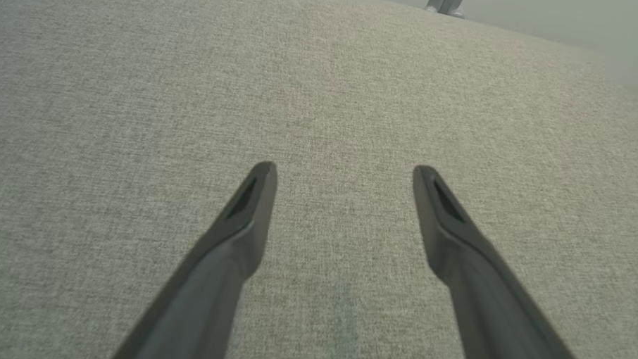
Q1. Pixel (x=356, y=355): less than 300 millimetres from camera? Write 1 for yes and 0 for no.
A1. 1

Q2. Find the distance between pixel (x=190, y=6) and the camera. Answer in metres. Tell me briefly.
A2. Pixel (x=190, y=6) is at a depth of 0.239 metres.

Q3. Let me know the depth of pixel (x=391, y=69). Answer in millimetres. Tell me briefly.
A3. The range from the camera to pixel (x=391, y=69) is 239 millimetres.

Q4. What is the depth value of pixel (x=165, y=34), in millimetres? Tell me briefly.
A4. Pixel (x=165, y=34) sits 215 millimetres from the camera.

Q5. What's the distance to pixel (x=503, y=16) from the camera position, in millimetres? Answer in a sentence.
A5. Relative to the camera, pixel (x=503, y=16) sits at a depth of 637 millimetres.

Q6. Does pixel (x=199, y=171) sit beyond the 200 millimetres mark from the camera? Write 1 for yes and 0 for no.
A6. 0

